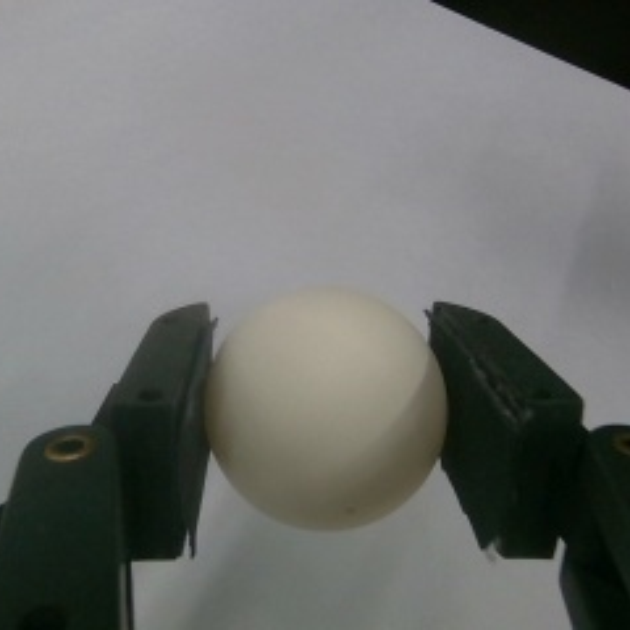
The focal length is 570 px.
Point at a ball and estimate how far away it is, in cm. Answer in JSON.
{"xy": [326, 405], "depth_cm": 7.0}
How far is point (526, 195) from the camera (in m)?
0.28
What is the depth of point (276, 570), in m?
0.15
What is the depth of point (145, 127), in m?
0.25
